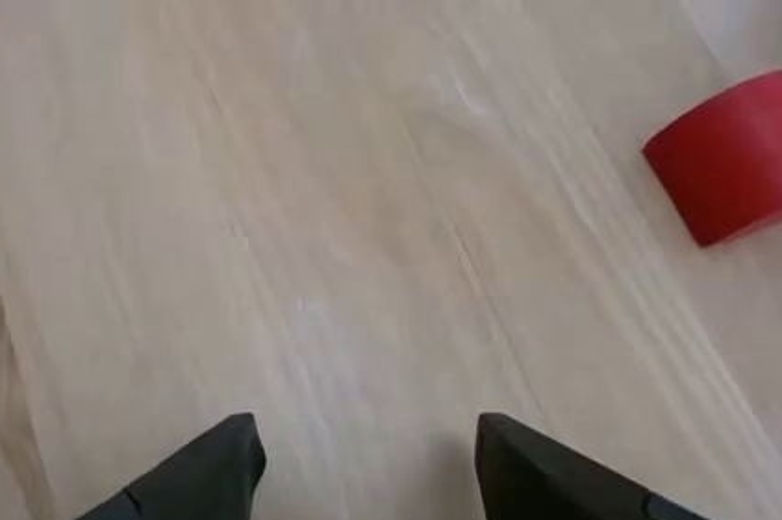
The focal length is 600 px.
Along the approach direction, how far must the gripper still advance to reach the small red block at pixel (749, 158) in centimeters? 3.8 centimeters more.
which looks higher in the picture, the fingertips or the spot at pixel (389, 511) In the picture, the fingertips appear higher than the spot at pixel (389, 511).
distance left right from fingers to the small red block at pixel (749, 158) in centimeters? Something like 8.5 centimeters right.
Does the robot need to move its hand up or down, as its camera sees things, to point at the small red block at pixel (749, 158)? Up, in its own frame.
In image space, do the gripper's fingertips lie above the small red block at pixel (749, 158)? No.
